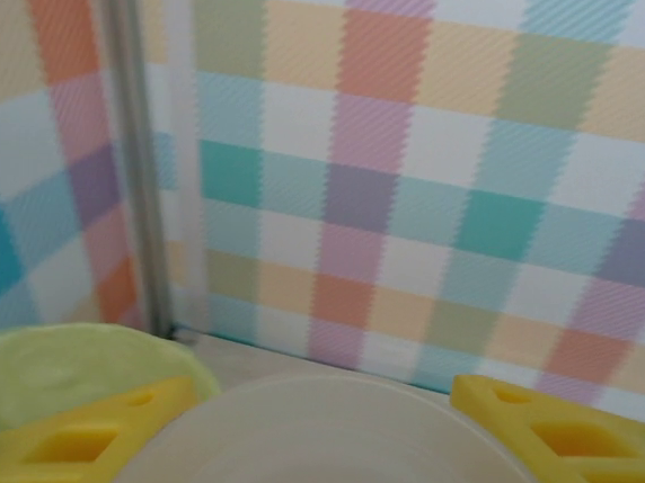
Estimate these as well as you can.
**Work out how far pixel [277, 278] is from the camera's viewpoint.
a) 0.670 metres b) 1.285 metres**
a

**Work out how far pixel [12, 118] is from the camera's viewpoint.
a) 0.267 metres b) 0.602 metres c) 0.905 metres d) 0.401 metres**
d

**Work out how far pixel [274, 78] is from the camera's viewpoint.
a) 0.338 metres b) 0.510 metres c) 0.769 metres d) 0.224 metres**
b

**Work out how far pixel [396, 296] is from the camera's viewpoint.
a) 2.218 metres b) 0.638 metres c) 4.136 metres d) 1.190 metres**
b

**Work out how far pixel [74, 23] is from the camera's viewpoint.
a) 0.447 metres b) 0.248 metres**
a

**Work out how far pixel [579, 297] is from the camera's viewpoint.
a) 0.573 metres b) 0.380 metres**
a

